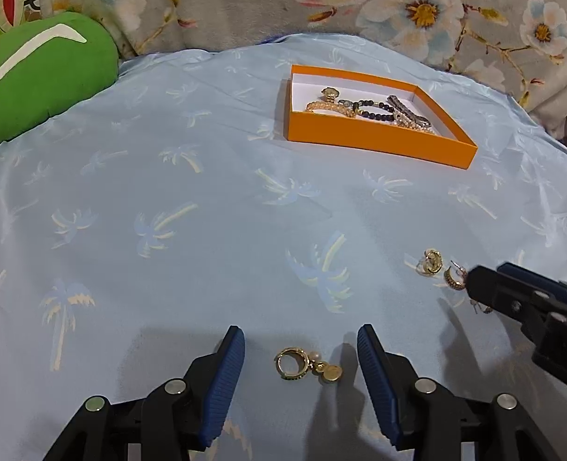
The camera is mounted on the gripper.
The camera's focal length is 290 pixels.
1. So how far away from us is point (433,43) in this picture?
44.5 cm.
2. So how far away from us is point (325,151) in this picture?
25.5 cm.
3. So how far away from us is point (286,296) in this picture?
14.4 cm.
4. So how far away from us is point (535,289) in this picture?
9.0 cm.
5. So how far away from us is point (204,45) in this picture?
47.4 cm.
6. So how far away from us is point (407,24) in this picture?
42.0 cm.
